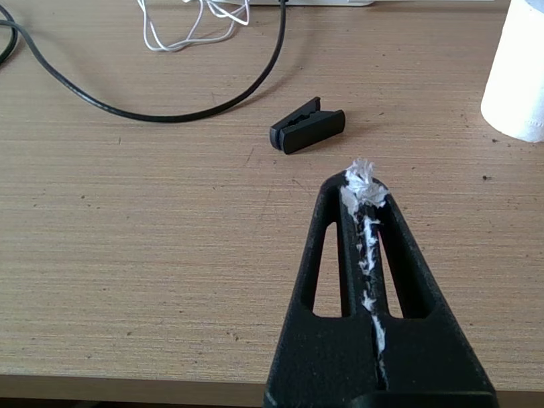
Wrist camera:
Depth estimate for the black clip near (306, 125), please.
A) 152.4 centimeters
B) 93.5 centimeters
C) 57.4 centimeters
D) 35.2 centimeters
D)
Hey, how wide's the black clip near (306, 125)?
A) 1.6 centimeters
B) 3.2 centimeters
B)
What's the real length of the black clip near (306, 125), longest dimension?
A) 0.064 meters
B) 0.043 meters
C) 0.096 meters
A)
